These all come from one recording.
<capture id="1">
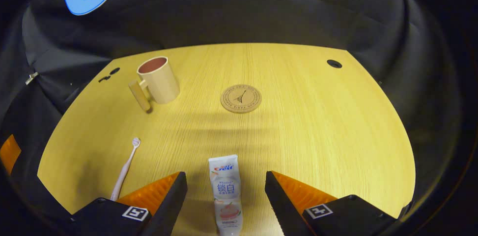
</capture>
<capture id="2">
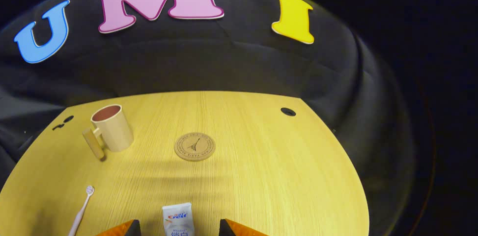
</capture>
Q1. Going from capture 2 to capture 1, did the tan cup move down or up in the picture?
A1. Up.

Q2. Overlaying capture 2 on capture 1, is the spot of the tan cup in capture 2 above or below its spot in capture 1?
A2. Below.

